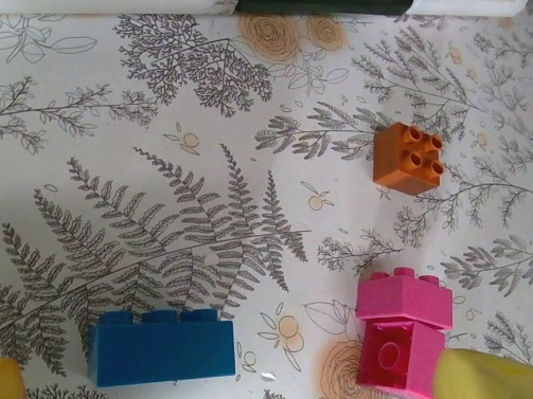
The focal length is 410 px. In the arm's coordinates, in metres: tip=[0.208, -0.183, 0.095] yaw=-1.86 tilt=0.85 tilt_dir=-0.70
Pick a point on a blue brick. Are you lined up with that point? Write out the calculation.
Blue brick: pixel (161, 348)
Where the gripper would land if lowered vertically: (165, 369)
Offset right in the picture ≈ -0.001 m
Offset up in the picture ≈ 0.006 m
Picture right, in the arm's axes = (cos(yaw), sin(yaw)) = (cos(-1.86), sin(-1.86)) = (-0.285, -0.958)
Picture up, in the arm's axes = (-sin(yaw), cos(yaw)) = (0.958, -0.285)
Move = offset right × picture right + offset up × picture up = -0.001 × (-0.285, -0.958) + 0.006 × (0.958, -0.285) = (0.006, -0.001) m
Goal = tip + move = (0.208, -0.183) + (0.006, -0.001) = (0.214, -0.184) m
Length of the move = √(0.006² + (-0.001)²) = 0.006 m
Lined up (within 0.02 m)? 0.006 < 0.02, so yes
